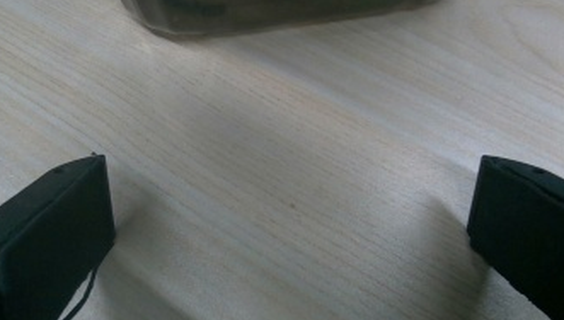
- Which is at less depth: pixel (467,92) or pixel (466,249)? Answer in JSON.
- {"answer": "pixel (466,249)"}
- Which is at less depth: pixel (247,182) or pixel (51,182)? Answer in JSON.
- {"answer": "pixel (51,182)"}
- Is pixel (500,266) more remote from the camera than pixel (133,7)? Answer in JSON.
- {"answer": false}
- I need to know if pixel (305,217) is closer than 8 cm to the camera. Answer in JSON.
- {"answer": false}
